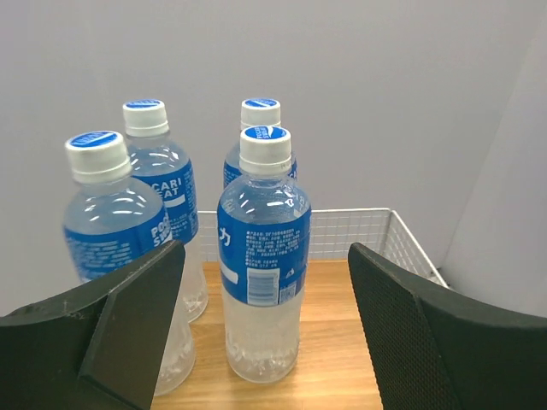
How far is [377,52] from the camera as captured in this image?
596mm

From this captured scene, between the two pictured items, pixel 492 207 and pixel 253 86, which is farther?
pixel 492 207

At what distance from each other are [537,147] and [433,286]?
0.812 m

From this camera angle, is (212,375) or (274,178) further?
(212,375)

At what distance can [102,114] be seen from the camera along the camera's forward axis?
0.529m

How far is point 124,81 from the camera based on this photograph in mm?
514

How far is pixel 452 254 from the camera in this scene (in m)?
0.958

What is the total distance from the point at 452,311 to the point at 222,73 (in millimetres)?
540

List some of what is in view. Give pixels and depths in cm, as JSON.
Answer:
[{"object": "others", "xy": [107, 231], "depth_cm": 18.3}]

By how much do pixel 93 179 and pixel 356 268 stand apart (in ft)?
0.467

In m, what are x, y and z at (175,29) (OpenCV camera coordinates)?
(-0.136, -0.267, 0.496)

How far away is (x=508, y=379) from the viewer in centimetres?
5.4

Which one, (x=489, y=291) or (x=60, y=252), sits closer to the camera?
(x=60, y=252)

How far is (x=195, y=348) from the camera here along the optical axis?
30.8cm

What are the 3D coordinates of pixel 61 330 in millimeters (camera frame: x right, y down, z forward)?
(-41, 24, 66)

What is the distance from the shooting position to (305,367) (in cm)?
29.2

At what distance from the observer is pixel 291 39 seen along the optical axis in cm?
54.5

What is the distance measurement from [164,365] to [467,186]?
33.57 inches
